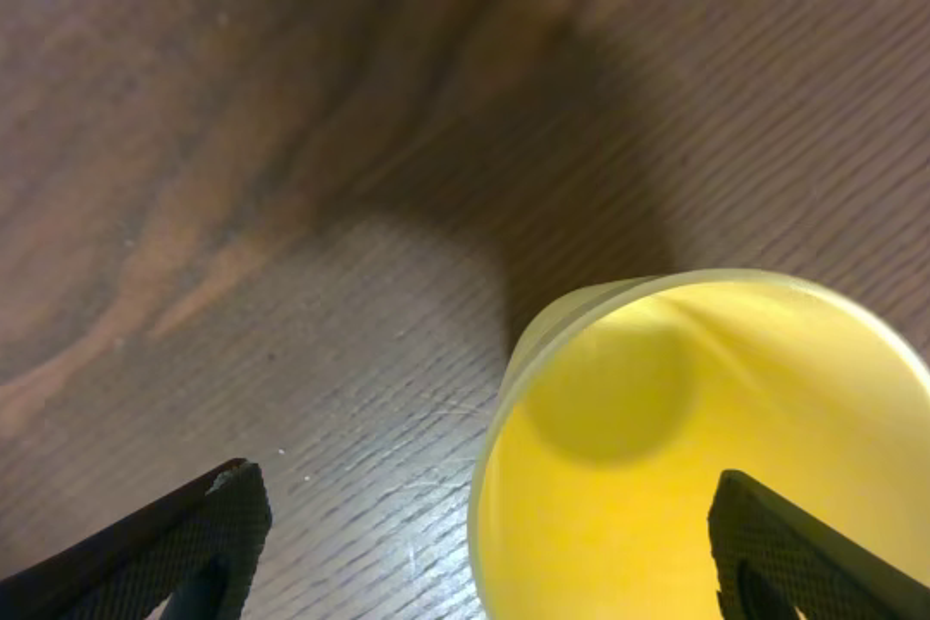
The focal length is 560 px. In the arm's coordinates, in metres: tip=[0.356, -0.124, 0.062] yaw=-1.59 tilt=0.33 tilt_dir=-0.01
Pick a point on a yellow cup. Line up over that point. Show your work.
Yellow cup: at (689, 376)
Spot straight below the gripper: (479, 512)
Error right in the picture ~ 0.060 m
Error up in the picture ~ 0.009 m
Picture right, in the arm's axes = (cos(yaw), sin(yaw)) = (cos(-1.59), sin(-1.59)) = (-0.019, -1.000)
Picture up, in the arm's axes = (-sin(yaw), cos(yaw)) = (1.000, -0.019)
Move = error right * picture right + error up * picture up = 0.060 * (-0.019, -1.000) + 0.009 * (1.000, -0.019) = (0.008, -0.060) m
Target = tip + move = (0.356, -0.124) + (0.008, -0.060) = (0.364, -0.184) m
Distance to move = sqrt(0.008**2 + (-0.060)**2) = 0.061 m
Lined up before moving (within 0.02 m)? 0.061 >= 0.02, so no
